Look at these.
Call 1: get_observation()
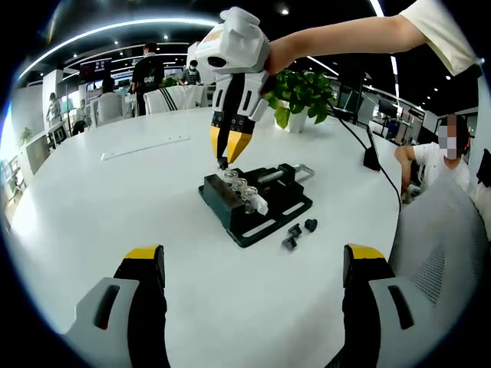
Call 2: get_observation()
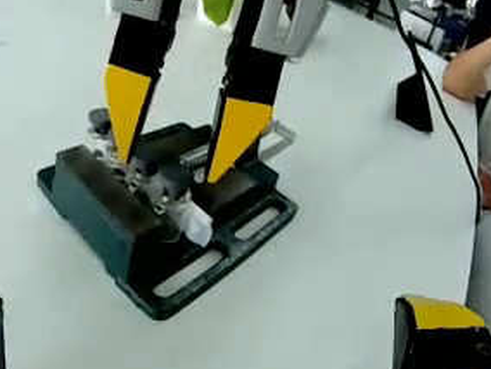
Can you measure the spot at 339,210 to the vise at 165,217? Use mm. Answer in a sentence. As the crow flies, the spot at 339,210 to the vise at 165,217 is 179 millimetres.
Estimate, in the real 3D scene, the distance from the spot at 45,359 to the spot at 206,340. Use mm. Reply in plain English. Straight-line distance, the spot at 45,359 to the spot at 206,340: 83 millimetres.
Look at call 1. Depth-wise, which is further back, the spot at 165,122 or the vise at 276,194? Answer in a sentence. Of the spot at 165,122 and the vise at 276,194, the one sitting further away is the spot at 165,122.
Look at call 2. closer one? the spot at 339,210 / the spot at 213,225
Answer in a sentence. In the comparison between the spot at 339,210 and the spot at 213,225, the closer to the camera is the spot at 213,225.
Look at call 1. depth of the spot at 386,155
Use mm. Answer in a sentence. The distance between the camera and the spot at 386,155 comes out to 627 millimetres.
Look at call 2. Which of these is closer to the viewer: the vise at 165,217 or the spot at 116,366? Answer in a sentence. The vise at 165,217 and the spot at 116,366 differ in depth, and the closer of them is the spot at 116,366.
